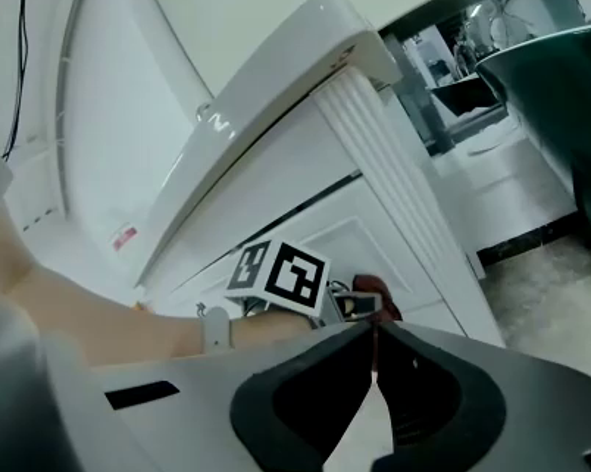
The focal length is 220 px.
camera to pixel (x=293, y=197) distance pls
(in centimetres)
Looks like 26.5 centimetres.
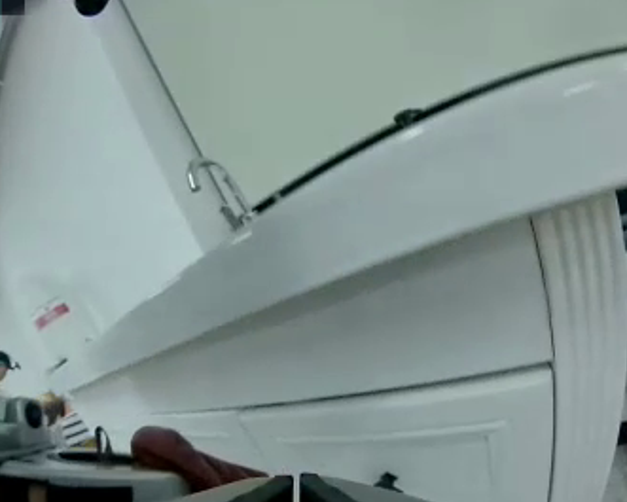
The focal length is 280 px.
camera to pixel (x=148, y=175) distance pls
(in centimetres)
Looks like 90.0 centimetres.
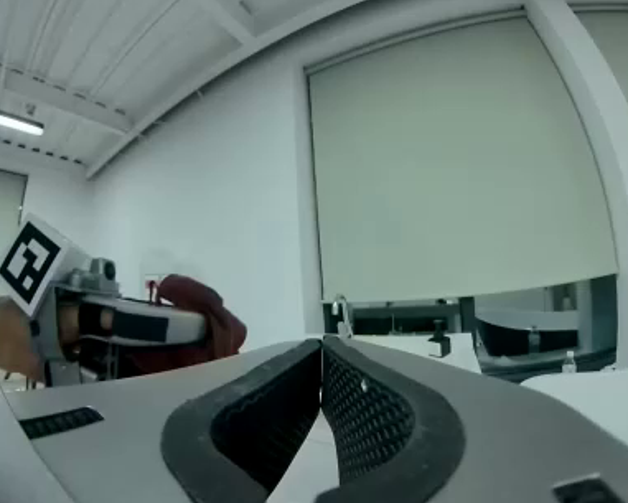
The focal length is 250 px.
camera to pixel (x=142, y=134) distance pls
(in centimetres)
Looks like 243.5 centimetres.
